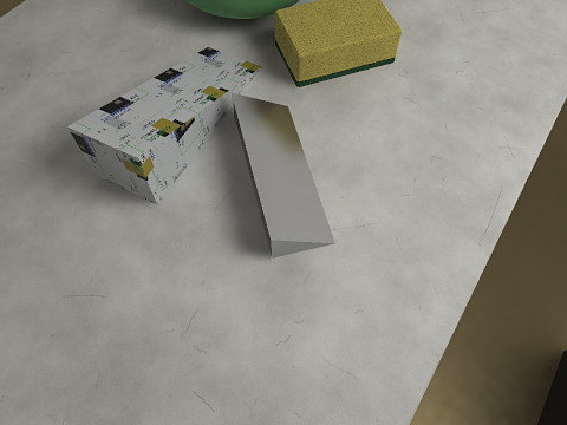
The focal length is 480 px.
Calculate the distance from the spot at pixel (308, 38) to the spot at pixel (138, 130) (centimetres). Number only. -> 18
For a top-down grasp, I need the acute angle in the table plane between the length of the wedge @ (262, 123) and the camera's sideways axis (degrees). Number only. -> 76
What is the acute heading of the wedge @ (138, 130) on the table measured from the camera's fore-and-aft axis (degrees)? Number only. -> 28
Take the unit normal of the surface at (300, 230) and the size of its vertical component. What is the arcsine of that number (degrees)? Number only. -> 59
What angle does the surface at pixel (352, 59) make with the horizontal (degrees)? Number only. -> 90
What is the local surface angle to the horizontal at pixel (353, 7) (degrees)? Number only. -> 0
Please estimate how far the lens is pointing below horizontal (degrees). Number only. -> 60
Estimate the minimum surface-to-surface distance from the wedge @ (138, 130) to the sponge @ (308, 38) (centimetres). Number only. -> 2
